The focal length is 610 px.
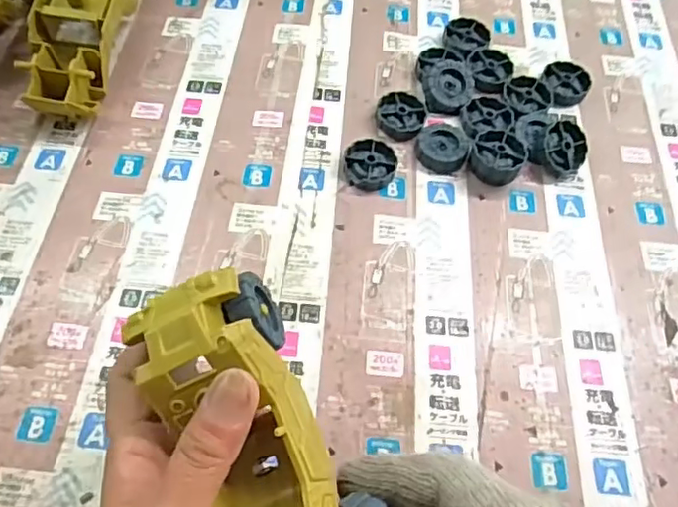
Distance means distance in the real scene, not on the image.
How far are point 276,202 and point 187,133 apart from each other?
0.095 m

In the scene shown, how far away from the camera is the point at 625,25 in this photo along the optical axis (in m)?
0.549

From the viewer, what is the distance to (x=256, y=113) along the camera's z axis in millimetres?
472

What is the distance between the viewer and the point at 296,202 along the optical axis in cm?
43.1

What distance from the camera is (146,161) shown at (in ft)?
1.473

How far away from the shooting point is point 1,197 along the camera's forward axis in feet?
1.420

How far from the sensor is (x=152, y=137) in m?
0.461

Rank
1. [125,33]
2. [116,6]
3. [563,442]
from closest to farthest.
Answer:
[563,442]
[116,6]
[125,33]

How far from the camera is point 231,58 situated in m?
0.504

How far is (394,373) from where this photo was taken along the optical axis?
373mm

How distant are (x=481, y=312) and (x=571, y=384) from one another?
7.0 centimetres

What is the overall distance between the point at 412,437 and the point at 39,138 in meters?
0.351

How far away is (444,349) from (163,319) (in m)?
0.194

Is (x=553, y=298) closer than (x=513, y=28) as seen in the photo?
Yes

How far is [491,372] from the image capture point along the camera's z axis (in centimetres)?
37.7

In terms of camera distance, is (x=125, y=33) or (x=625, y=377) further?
(x=125, y=33)

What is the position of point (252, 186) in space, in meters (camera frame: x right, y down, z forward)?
(-0.062, -0.048, 0.437)

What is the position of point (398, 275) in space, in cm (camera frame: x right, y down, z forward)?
(4.0, 1.5, 40.7)

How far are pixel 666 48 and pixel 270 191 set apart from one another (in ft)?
1.239

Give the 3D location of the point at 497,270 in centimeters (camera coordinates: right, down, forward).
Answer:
(10.8, 1.2, 41.4)

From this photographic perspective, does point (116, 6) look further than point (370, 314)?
Yes

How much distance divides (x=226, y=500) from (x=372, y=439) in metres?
0.105

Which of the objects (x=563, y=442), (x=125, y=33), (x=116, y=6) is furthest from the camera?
(x=125, y=33)
